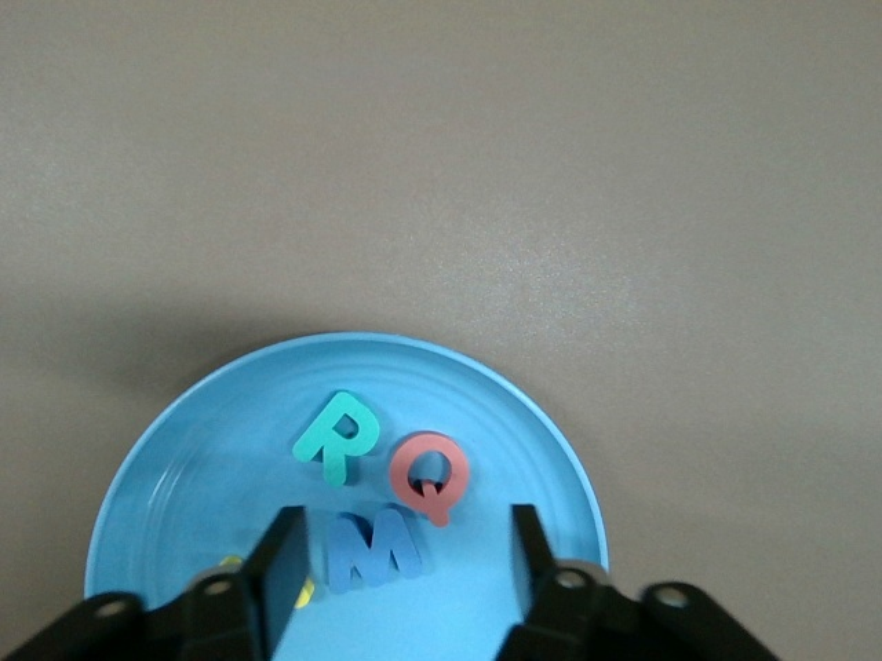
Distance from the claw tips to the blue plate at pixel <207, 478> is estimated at 95 mm.
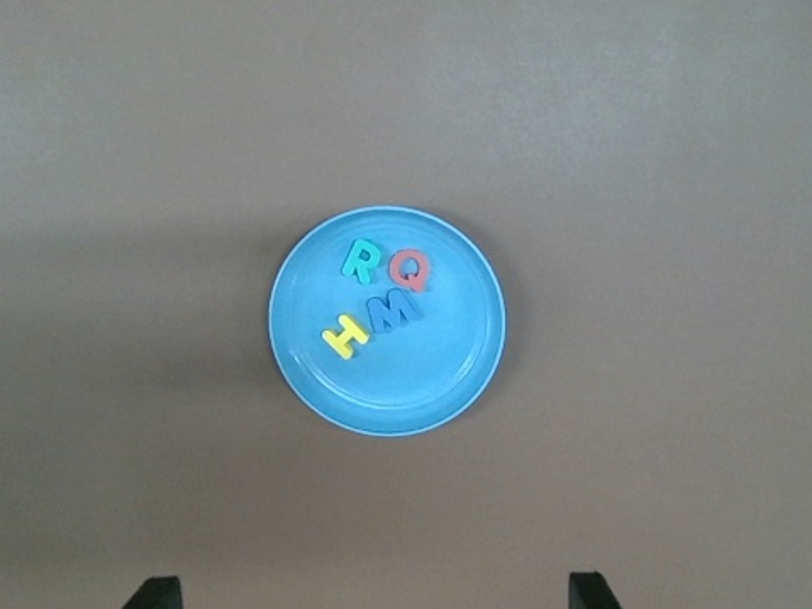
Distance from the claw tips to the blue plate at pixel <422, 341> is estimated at 410 mm.
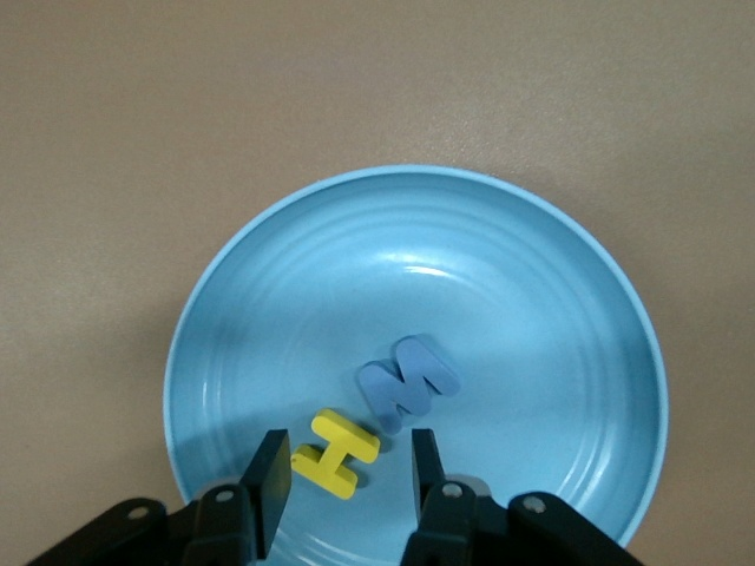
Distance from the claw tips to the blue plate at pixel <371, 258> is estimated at 76 mm.
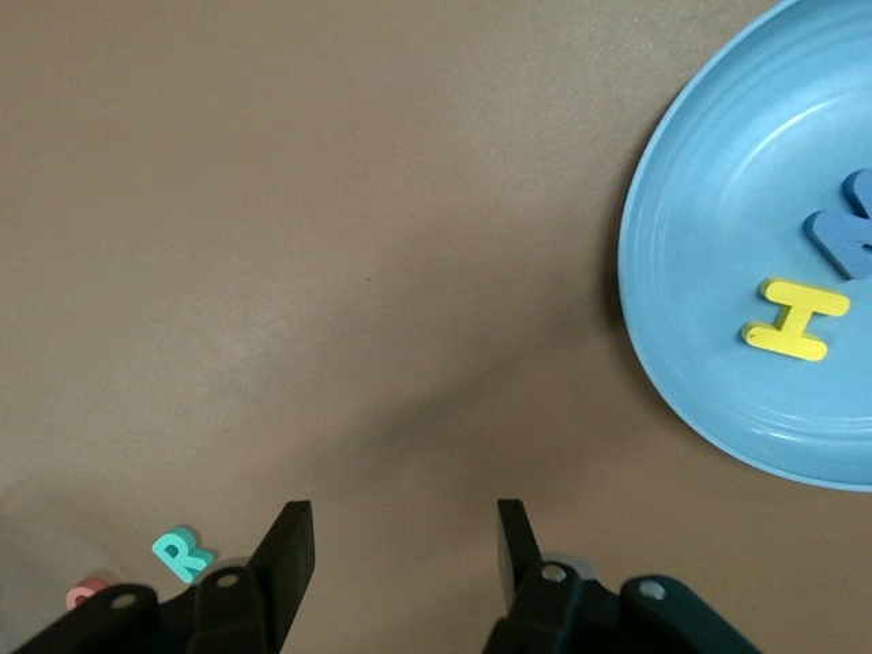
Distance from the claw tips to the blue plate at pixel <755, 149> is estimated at 194 mm.
